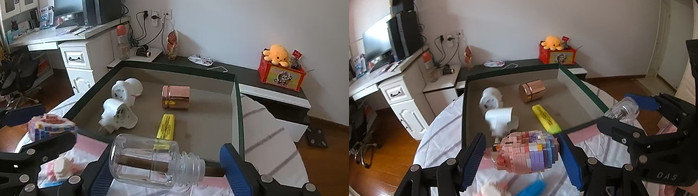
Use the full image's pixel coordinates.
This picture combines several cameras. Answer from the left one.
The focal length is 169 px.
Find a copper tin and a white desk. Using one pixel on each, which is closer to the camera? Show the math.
Copper tin: at (176, 97), depth: about 30.9 cm
White desk: at (73, 58), depth: about 99.2 cm
Compare the depths: 30.9 < 99.2
Closer: copper tin
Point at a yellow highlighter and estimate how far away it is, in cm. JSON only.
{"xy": [164, 129], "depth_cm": 27.8}
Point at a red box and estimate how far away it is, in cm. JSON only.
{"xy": [282, 75], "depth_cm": 95.1}
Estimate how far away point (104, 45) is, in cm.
107.1
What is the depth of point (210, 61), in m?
1.21
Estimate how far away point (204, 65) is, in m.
1.19
